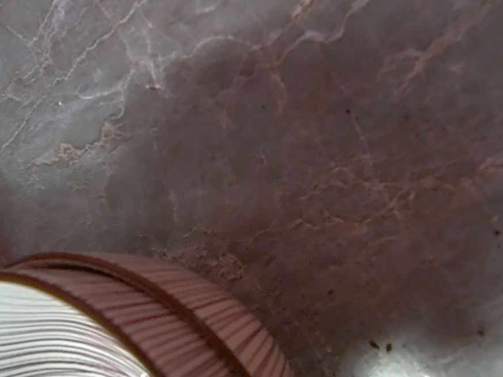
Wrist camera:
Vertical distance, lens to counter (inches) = 4.8
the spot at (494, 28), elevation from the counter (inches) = 0.0
